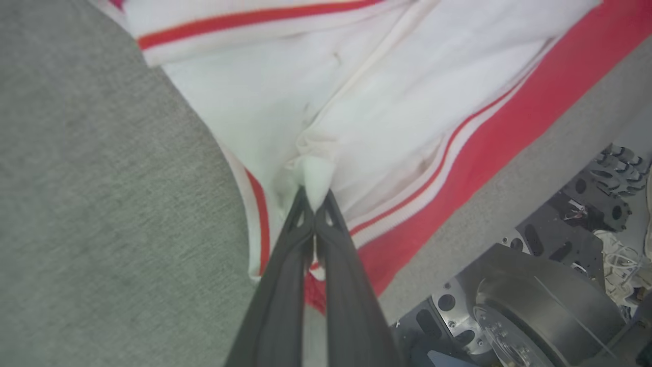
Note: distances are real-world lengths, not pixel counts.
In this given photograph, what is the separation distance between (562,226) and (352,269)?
53.7 centimetres

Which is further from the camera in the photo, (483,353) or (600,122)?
(483,353)

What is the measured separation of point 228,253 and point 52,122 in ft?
0.282

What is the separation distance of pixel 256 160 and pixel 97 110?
0.209 ft

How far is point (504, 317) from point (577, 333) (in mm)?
71

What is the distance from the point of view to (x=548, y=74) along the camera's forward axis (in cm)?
14.2

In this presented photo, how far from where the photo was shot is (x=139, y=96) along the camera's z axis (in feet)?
0.314

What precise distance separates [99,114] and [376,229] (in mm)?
128

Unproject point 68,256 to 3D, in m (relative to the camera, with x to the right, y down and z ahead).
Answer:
(-0.106, 0.033, 0.096)

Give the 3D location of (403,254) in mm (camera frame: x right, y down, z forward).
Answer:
(43, 44, 140)

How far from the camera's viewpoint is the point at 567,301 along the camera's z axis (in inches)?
10.43

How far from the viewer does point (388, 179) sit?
0.123 m

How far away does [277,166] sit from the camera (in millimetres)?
108

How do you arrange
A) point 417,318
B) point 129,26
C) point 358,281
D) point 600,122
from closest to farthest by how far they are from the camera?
point 358,281
point 129,26
point 600,122
point 417,318

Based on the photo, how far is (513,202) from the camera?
6.26 inches

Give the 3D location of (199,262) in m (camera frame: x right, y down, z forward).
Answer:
(-0.056, 0.038, 0.108)

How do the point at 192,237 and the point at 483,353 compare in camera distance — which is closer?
the point at 192,237

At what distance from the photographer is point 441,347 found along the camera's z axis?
0.377 m

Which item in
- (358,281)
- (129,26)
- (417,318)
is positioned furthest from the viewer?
(417,318)

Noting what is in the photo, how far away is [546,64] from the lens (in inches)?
5.52

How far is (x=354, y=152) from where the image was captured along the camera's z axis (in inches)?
4.48

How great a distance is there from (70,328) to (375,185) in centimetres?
15.0

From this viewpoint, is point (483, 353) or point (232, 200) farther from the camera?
point (483, 353)
